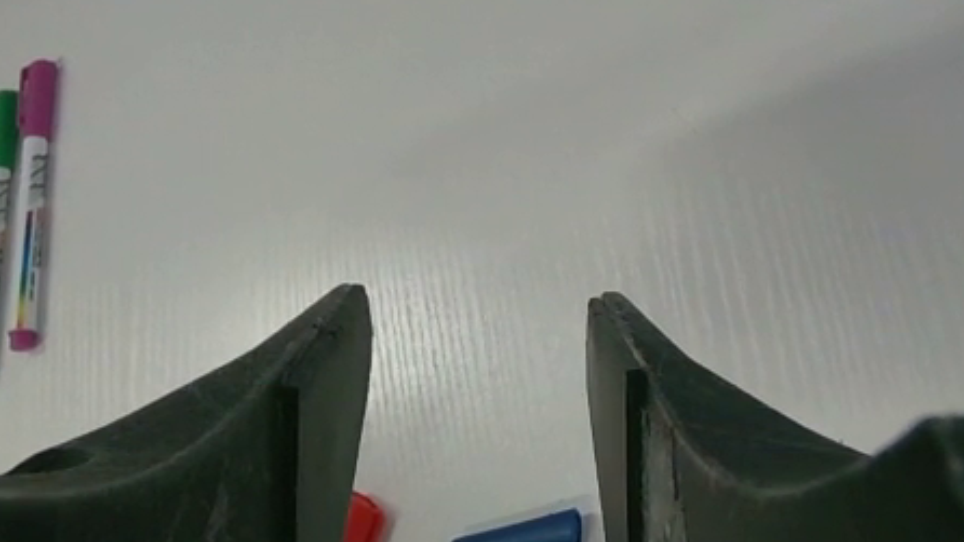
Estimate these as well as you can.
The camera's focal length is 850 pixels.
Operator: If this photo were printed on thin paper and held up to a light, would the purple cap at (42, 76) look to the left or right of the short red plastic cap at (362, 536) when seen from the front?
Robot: left
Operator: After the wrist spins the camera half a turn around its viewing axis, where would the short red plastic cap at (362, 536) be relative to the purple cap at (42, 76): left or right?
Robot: left
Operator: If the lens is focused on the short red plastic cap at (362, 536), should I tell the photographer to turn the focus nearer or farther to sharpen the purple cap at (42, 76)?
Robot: farther
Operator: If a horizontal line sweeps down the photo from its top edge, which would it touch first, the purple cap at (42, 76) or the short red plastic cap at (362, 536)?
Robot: the purple cap
